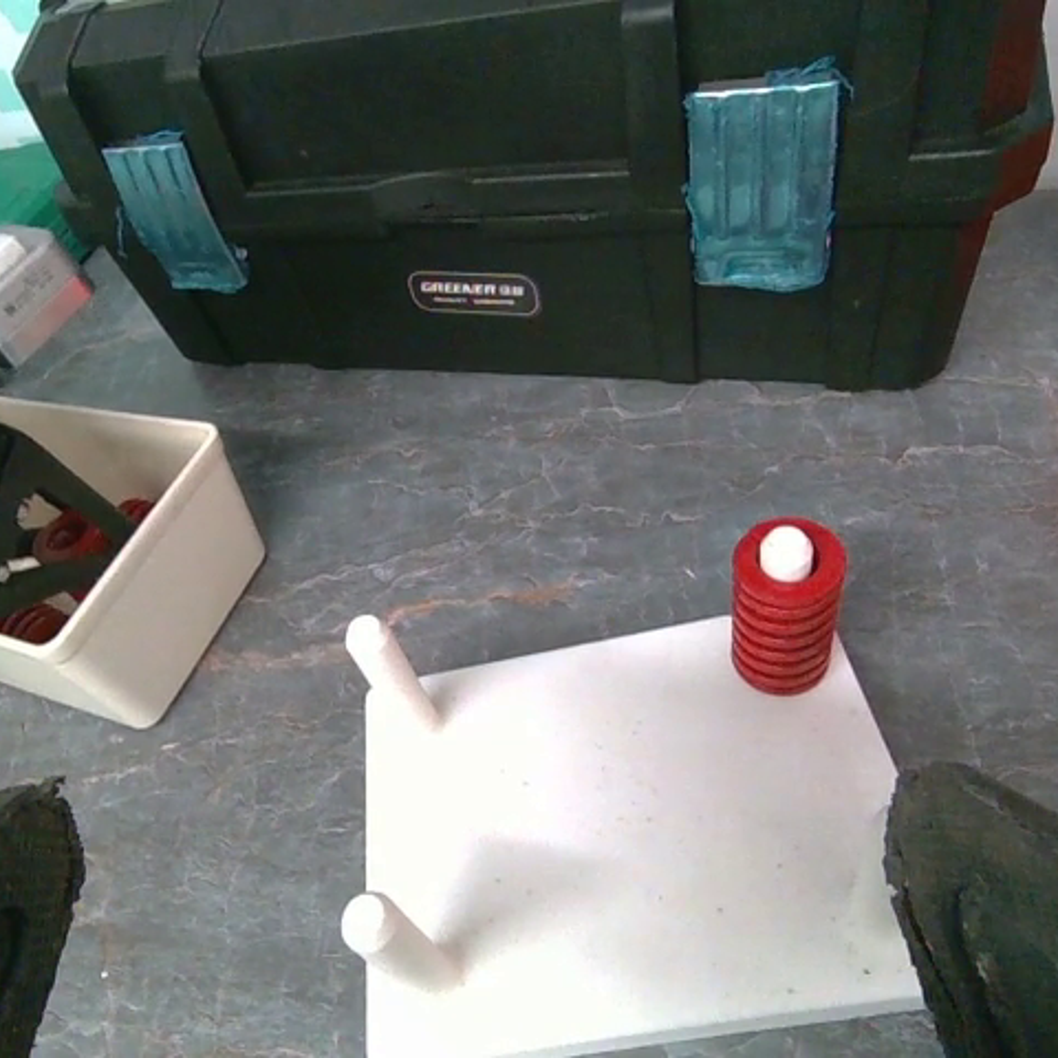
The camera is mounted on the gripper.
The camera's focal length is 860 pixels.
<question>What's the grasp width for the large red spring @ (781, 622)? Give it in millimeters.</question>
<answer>27 millimeters</answer>
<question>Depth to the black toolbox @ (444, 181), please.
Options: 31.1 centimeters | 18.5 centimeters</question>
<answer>31.1 centimeters</answer>
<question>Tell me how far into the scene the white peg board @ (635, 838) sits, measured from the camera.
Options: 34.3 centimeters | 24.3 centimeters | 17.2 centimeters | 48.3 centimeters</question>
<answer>24.3 centimeters</answer>
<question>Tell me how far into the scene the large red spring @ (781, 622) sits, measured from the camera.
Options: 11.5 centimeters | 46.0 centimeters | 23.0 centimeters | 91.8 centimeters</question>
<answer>23.0 centimeters</answer>
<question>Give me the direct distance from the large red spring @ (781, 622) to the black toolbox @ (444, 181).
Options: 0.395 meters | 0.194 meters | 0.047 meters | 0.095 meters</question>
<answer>0.194 meters</answer>
